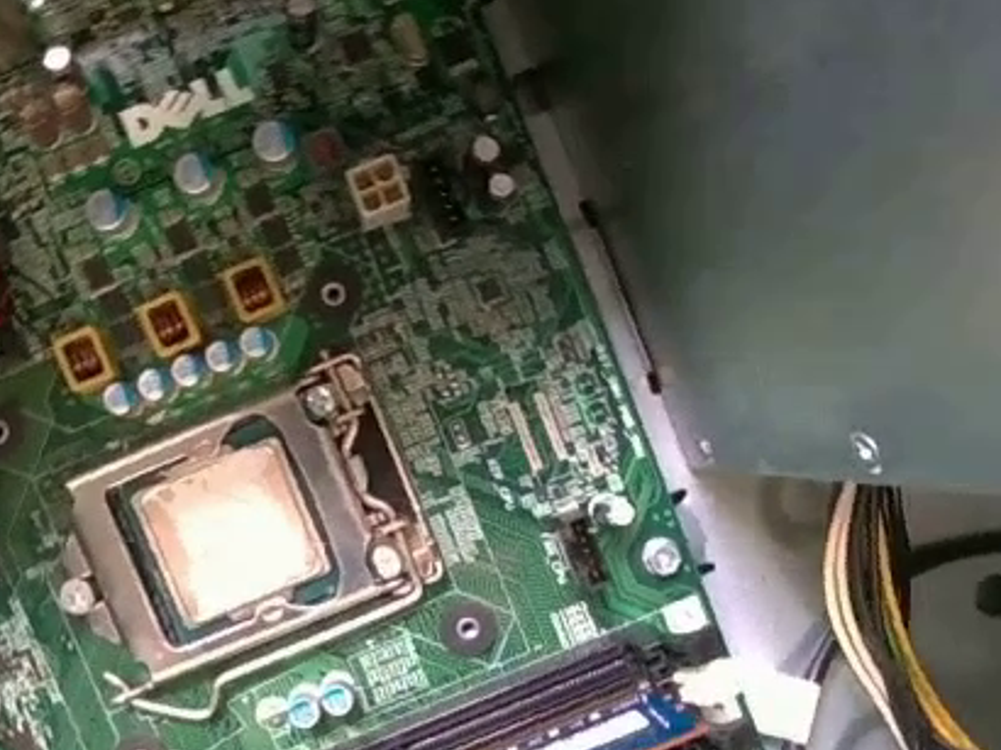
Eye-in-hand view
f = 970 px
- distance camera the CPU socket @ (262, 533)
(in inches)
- 7.7 inches.
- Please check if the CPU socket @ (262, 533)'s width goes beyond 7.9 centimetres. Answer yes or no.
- no
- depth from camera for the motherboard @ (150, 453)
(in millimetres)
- 197 millimetres.
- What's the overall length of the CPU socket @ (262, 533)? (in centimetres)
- I make the CPU socket @ (262, 533) about 7.2 centimetres.
